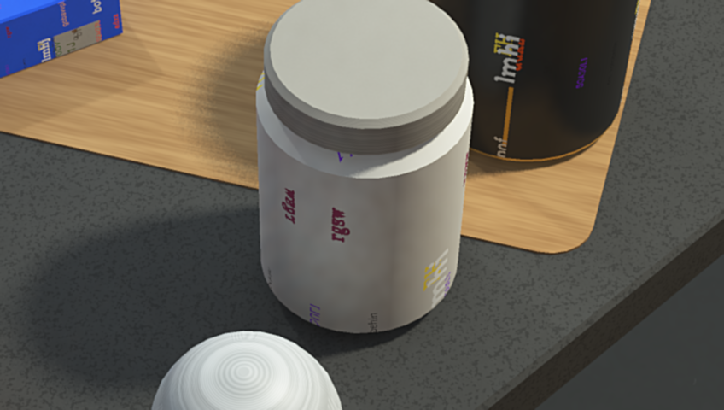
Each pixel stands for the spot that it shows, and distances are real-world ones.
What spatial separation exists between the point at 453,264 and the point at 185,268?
3.57 inches

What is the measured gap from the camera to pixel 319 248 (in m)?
0.550

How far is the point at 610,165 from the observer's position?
0.638 metres

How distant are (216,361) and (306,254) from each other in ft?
0.194

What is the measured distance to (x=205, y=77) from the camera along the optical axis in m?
0.660

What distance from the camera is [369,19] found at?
0.536 m

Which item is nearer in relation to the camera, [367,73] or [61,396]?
[367,73]

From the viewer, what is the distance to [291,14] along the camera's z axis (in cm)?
53.7

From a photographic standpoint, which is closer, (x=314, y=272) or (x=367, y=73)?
(x=367, y=73)

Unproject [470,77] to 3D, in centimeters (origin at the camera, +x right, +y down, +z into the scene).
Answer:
(3.6, -4.3, 60.9)

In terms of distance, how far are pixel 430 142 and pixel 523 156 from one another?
0.109m

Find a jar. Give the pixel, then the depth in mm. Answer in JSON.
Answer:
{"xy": [362, 160], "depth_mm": 521}

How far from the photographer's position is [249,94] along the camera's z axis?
0.655 metres

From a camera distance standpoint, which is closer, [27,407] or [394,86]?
[394,86]

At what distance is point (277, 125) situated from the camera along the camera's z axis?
531 millimetres

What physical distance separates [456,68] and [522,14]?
0.210 ft

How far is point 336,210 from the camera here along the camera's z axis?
53.4 cm

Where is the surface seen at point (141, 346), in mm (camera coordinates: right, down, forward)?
(-71, 46, 581)
